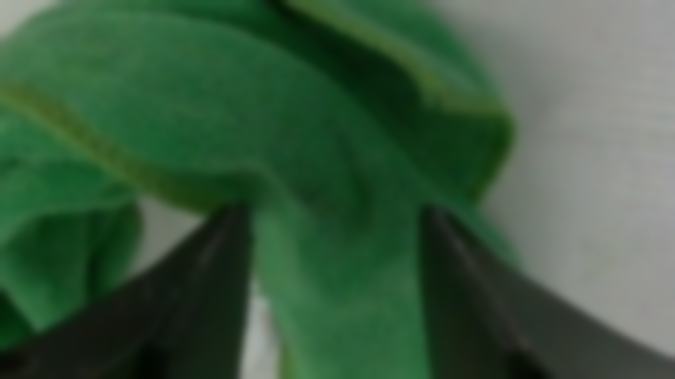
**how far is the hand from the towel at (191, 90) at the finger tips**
3.7cm.

